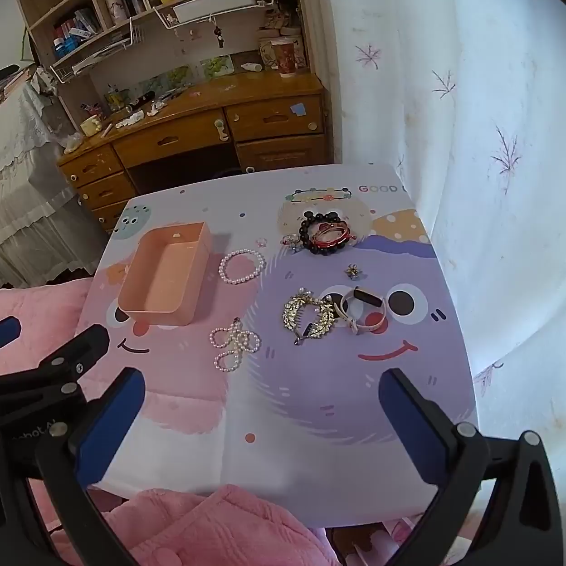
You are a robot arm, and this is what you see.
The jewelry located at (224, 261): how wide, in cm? 7.6 centimetres, roughly.
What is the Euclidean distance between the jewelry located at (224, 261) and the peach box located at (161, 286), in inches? My estimate is 4.7 inches.
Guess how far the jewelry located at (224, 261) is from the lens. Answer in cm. Somewhere near 46.4 centimetres.
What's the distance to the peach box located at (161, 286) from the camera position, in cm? That's 46.5 centimetres.
